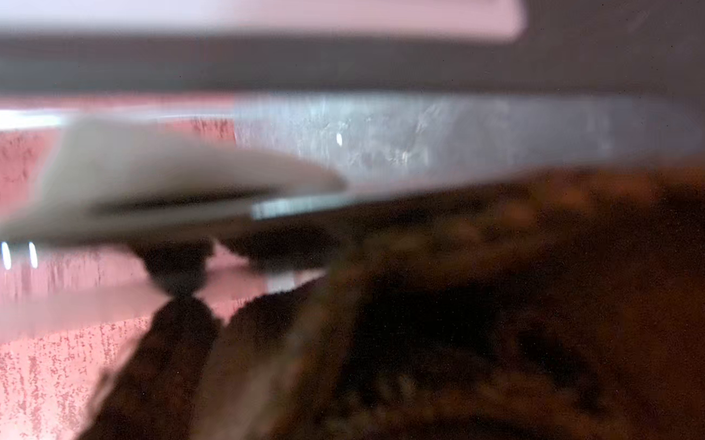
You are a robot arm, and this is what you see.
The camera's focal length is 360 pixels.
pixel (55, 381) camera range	0.43 metres
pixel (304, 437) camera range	0.05 metres
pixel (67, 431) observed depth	0.42 metres
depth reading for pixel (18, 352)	0.43 metres
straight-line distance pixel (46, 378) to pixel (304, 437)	0.57 metres
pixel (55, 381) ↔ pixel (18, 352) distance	0.06 metres
